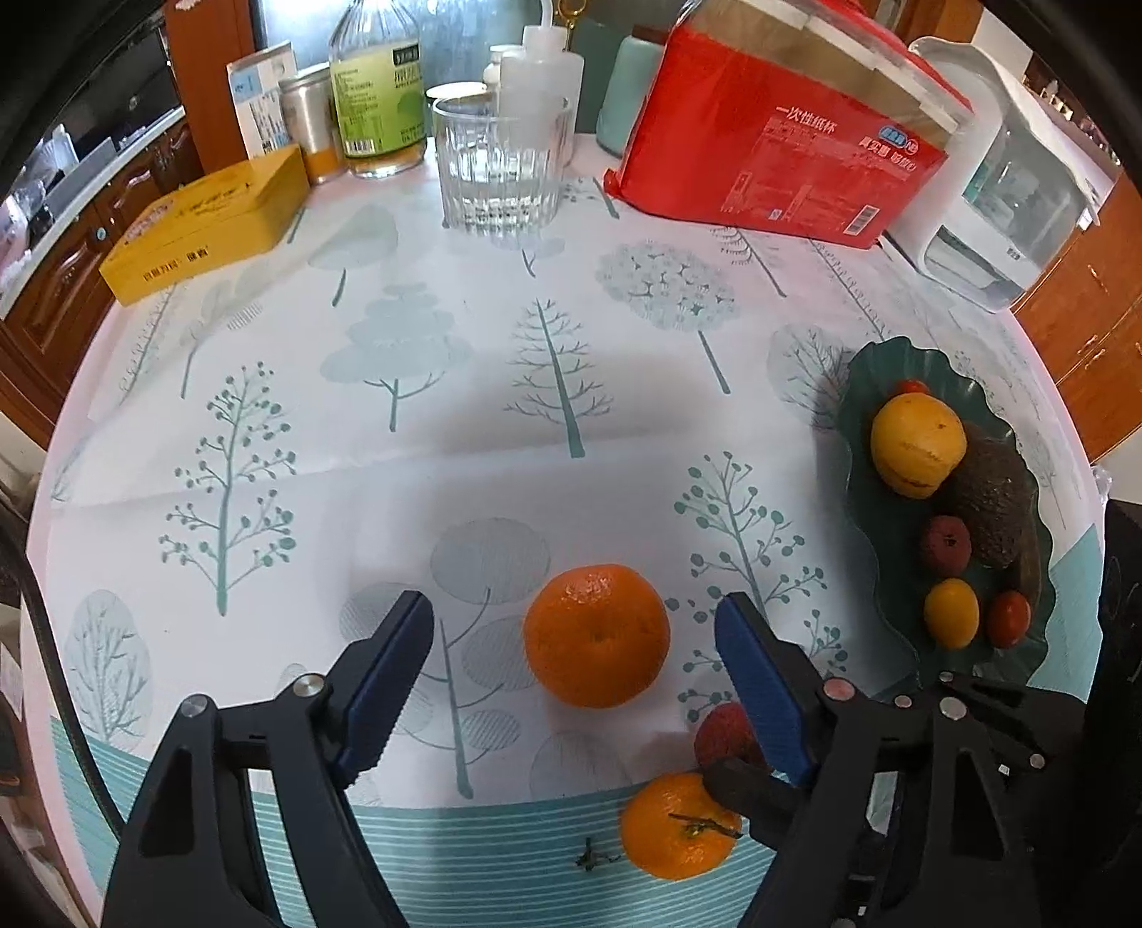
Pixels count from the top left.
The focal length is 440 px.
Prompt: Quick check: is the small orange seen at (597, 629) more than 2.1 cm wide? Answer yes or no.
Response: Yes.

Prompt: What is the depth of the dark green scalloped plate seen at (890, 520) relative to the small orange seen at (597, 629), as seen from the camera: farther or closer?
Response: Farther.

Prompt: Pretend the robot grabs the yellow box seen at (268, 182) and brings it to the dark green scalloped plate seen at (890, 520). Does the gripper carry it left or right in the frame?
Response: Right.

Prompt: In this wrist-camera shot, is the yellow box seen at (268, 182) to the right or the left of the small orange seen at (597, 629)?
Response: Left.

